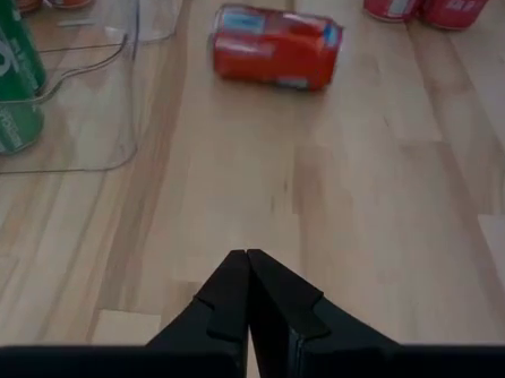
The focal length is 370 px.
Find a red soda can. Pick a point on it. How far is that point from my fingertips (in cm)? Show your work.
Where the fingertips would meet: pixel (242, 268), depth ≈ 11.0 cm
Red soda can: pixel (275, 46), depth ≈ 34.1 cm
Forward = object depth - fingertip depth = 34.1 - 11.0 = 23.1 cm
Right of the fingertips ≈ 5.3 cm
Down from the fingertips ≈ -16.6 cm
Distance = √(forward² + right² + down²) = √(23.1² + 5.3² + (-16.6)²) = 28.9 cm
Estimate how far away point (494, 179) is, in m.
0.307
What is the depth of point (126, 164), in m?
0.320
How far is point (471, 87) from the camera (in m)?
0.374
